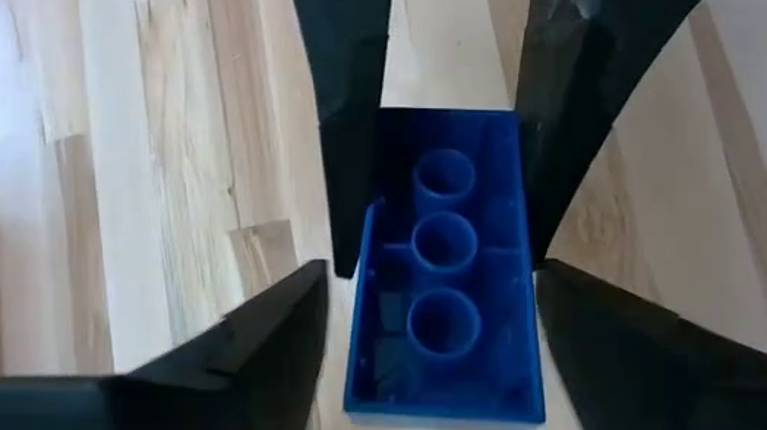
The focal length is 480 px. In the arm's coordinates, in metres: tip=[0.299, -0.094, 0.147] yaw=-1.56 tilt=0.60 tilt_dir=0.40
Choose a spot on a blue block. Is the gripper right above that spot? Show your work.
Blue block: at (442, 284)
Where the gripper would land: (431, 282)
Error right in the image ≈ 0.006 m
Error up in the image ≈ -0.001 m
Image right, in the arm's axes = (cos(yaw), sin(yaw)) = (cos(-1.56), sin(-1.56)) = (0.011, -1.000)
Image up, in the arm's axes = (-sin(yaw), cos(yaw)) = (1.000, 0.011)
Move = error right · image right + error up · image up = 0.006 · (0.011, -1.000) + (-0.001) · (1.000, 0.011) = (-0.001, -0.006) m
Goal = tip + move = (0.299, -0.094) + (-0.001, -0.006) = (0.298, -0.100) m
Length of the move = √((-0.001)² + (-0.006)²) = 0.006 m
Lined up (within 0.02 m)? 0.006 < 0.02, so yes
